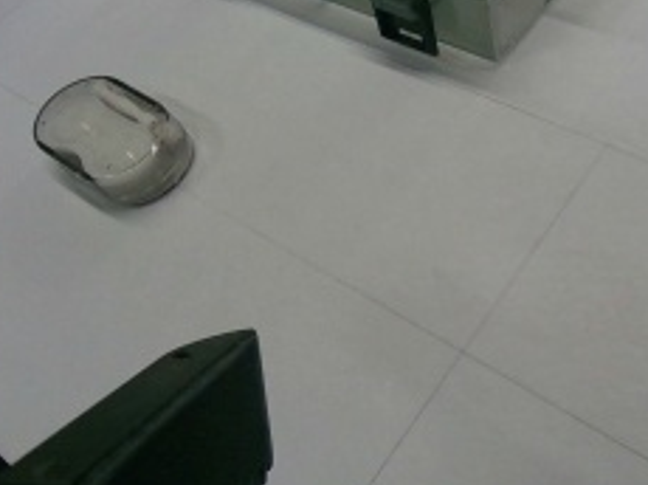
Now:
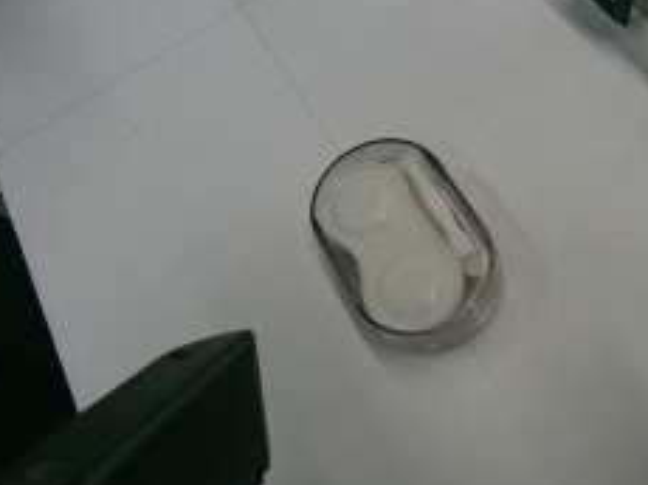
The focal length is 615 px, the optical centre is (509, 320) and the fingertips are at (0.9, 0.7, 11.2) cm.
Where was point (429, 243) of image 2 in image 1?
[126, 127]
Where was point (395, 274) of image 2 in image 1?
[106, 152]
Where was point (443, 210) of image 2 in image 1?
[130, 107]
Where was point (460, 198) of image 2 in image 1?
[140, 96]
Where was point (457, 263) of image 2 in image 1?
[147, 130]
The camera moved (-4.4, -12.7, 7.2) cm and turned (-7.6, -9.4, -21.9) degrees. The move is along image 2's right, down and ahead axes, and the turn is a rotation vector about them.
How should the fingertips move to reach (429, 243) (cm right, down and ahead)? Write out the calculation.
Same point in image 1: (126, 127)
Lens distortion: small
With the camera's turn undone = (126, 127) rotated by (7.6, 9.4, 21.9) degrees = (343, -59)
Disparity in y = -59 - 243 = -302 px
Pixels from centre = -59 - 320 = -379 px
Depth = (focal length * move down - pixels from centre * move ahead) / disparity = (615 * (-12.7) - (-379) * 7.2) / (-302) = (-7810.5 - (-2728.8)) / (-302) = -5081.7 / (-302) = 16.8 cm
Right of the camera = (x - centre x) * depth / focal length = (429 - 509) * 16.8 / 615 = -2.2 cm
Down from the camera = (y - centre y) * depth / focal length = (243 - 320) * 16.8 / 615 = -2.1 cm
From the fingertips = (right, down, depth) - fingertips = (-2.2, -2.1, 16.8) - (0.9, 0.7, 11.2) = (-3.1, -2.8, 5.6) cm
Between the fingers? no
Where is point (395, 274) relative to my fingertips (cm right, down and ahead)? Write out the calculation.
Same point in image 1: (106, 152)
Lens distortion: small
With the camera's turn undone = (106, 152) rotated by (7.6, 9.4, 21.9) degrees = (318, -40)
Disparity in y = -40 - 274 = -314 px
Pixels from centre = -40 - 320 = -360 px
Depth = (focal length * move down - pixels from centre * move ahead) / disparity = (615 * (-12.7) - (-360) * 7.2) / (-314) = (-7810.5 - (-2592)) / (-314) = -5218.5 / (-314) = 16.6 cm
Right of the camera = (x - centre x) * depth / focal length = (395 - 509) * 16.6 / 615 = -3.1 cm
Down from the camera = (y - centre y) * depth / focal length = (274 - 320) * 16.6 / 615 = -1.2 cm
From the fingertips = (right, down, depth) - fingertips = (-3.1, -1.2, 16.6) - (0.9, 0.7, 11.2) = (-4.0, -1.9, 5.4) cm
Between the fingers? no
